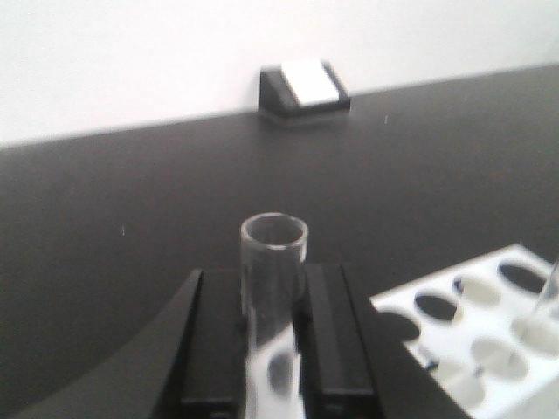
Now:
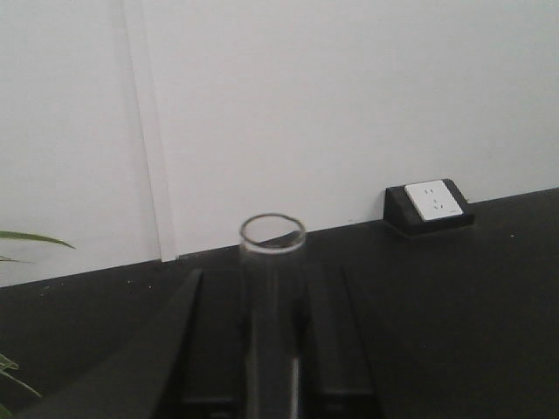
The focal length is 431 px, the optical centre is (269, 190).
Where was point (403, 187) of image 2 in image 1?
[278, 67]
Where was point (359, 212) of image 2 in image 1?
[231, 97]
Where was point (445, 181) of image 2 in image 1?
[322, 60]
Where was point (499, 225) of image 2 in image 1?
[373, 110]
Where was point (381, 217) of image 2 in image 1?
[256, 103]
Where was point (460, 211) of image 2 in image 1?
[337, 96]
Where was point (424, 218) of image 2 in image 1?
[301, 103]
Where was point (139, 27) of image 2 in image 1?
out of view
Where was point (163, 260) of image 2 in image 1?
out of view
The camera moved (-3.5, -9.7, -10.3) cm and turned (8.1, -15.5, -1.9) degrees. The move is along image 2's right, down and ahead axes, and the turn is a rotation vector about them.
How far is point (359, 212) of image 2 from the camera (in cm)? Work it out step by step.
In image 1: (231, 97)
Lens distortion: small
Corrected for the turn = (231, 97) rotated by (-8.1, 15.5, 1.9) degrees = (350, 160)
Disparity in y = 160 - 212 = -52 px
Pixels from centre = 160 - 190 = -30 px
Depth = (focal length * move down - pixels from centre * move ahead) / disparity = (431 * (-9.7) - (-30) * (-10.3)) / (-52) = (-4180.7 - 309) / (-52) = -4489.7 / (-52) = 86.3 cm
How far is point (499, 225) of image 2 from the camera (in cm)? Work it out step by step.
In image 1: (373, 110)
Lens distortion: small
Corrected for the turn = (373, 110) rotated by (-8.1, 15.5, 1.9) degrees = (508, 173)
Disparity in y = 173 - 225 = -52 px
Pixels from centre = 173 - 190 = -17 px
Depth = (focal length * move down - pixels from centre * move ahead) / disparity = (431 * (-9.7) - (-17) * (-10.3)) / (-52) = (-4180.7 - 175.1) / (-52) = -4355.8 / (-52) = 83.8 cm
